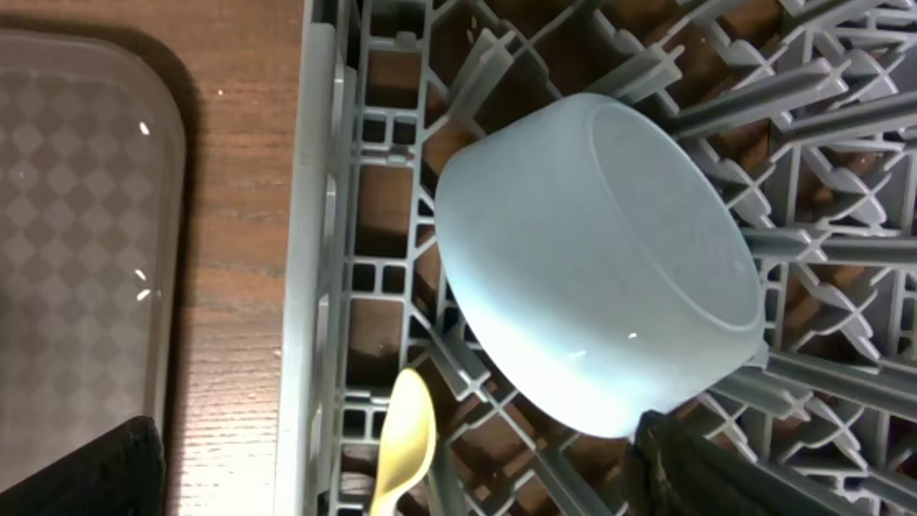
Measured sideways from the fingers, the position of the spoon is 9 mm right.
The axial distance from the jaws to the spoon is 105 mm.
